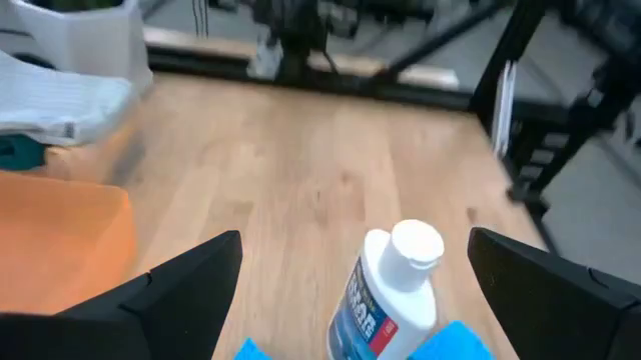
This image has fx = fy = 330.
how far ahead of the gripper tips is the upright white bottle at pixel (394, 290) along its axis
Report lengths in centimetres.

4.7 cm

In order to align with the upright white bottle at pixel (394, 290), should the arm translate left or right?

Right

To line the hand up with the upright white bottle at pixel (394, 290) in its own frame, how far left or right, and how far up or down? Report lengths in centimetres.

Right by 2.8 cm, then down by 5.8 cm

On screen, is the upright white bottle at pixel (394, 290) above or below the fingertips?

Below

